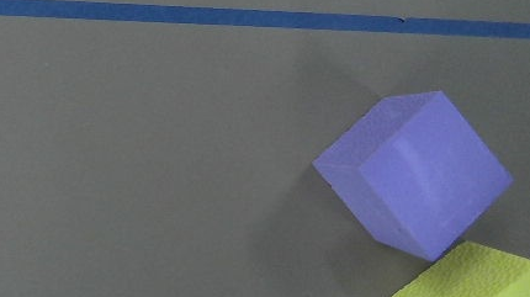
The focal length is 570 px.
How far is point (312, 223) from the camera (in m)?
0.331
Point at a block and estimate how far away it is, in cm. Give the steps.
Pixel: (413, 171)
Endpoints: (364, 116), (466, 229)
Apparent size = √((466 − 364)² + (229 − 116)²) = 152 px
Actual size ≈ 7.8 cm
Depth = focal length × actual size ÷ apparent size = 570 × 7.8 ÷ 152 = 29.2 cm
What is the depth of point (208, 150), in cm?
32.5
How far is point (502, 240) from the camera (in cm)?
35.0
